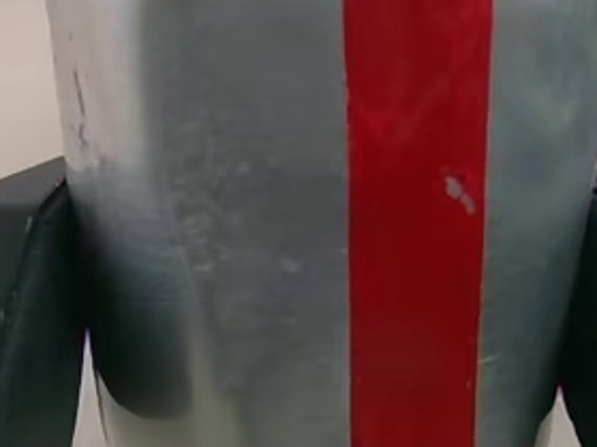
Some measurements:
The surface at (561, 73) lies at roughly 0.067 m from the camera.
Looking through the camera, the surface at (467, 287) is about 0.071 m away.
Along the camera's viewing axis, the surface at (339, 180) is 0.064 m out.
The z-distance from the camera to the surface at (189, 116) is 0.063 m.
Looking through the camera, the surface at (227, 163) is about 0.064 m away.
Taking depth into account, the surface at (189, 116) and the surface at (193, 341) are 0.021 m apart.
The camera sees the surface at (381, 386) at a depth of 0.073 m.
Measured point to point, the surface at (467, 287) and the surface at (339, 180) are 0.015 m apart.
